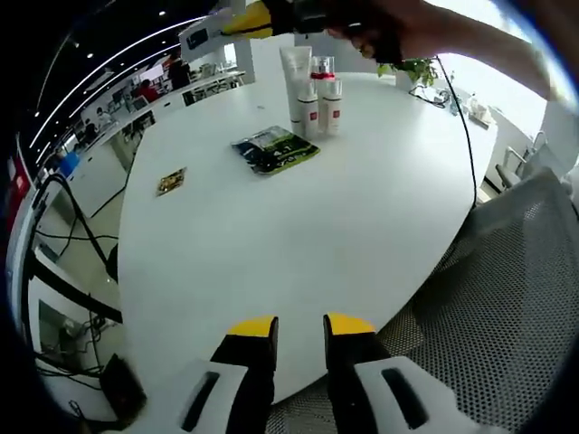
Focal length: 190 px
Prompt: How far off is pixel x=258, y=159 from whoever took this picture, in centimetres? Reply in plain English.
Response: 30.5 centimeters or so.

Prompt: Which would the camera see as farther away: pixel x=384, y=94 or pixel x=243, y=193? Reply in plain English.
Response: Pixel x=384, y=94.

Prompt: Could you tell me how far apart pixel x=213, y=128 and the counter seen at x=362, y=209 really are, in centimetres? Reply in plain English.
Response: They're about 44.6 centimeters apart.

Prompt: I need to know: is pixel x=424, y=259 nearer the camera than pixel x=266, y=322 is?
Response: no

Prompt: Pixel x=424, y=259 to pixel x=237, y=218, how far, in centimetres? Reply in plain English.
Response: It comes to 23.2 centimeters.

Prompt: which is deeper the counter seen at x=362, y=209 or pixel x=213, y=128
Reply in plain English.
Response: It's pixel x=213, y=128.

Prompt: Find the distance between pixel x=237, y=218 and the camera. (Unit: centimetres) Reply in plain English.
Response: I'd say 23.4 centimeters.

